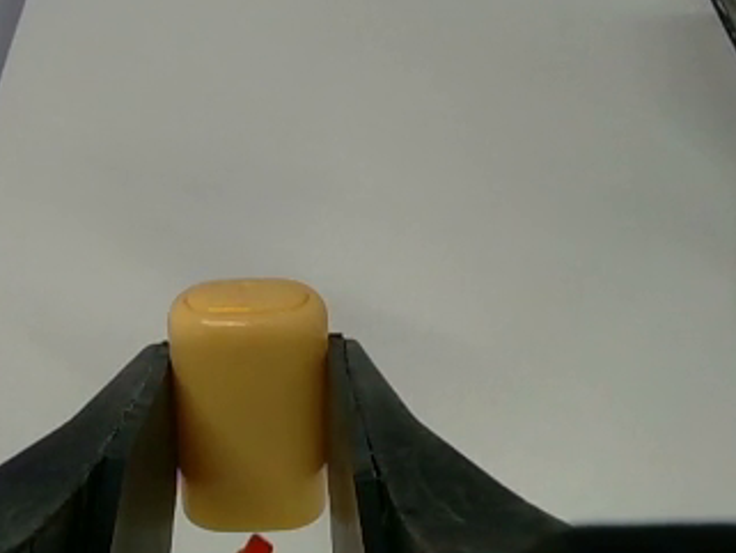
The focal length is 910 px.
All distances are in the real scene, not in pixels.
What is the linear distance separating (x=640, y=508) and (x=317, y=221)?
19.2 cm

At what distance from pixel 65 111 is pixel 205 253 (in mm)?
169

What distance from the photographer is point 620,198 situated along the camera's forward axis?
1.173ft

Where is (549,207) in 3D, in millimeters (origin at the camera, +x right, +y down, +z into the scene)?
(72, -28, 373)

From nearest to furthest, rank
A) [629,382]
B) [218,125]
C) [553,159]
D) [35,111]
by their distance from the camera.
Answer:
[629,382] < [553,159] < [218,125] < [35,111]

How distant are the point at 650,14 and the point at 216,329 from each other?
0.29 m

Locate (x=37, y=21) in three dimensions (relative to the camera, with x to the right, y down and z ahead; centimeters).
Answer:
(-22.6, -17.4, 59.7)

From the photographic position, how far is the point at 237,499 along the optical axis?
140 millimetres

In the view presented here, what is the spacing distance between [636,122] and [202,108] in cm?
23.7

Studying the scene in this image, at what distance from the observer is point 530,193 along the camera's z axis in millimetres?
378

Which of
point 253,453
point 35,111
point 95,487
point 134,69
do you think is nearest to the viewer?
point 95,487

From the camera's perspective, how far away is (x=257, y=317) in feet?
0.42

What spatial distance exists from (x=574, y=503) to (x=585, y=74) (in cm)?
16.9

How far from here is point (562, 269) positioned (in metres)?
0.36

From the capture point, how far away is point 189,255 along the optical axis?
47.7cm

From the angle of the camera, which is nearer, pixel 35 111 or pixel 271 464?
pixel 271 464

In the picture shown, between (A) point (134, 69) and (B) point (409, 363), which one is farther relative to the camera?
(A) point (134, 69)

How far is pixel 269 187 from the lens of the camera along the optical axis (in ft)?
1.49

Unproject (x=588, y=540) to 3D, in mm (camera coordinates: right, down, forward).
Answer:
(8, 10, 34)

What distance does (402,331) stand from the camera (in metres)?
0.40

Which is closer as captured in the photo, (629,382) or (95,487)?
(95,487)

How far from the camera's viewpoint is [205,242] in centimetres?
47.2
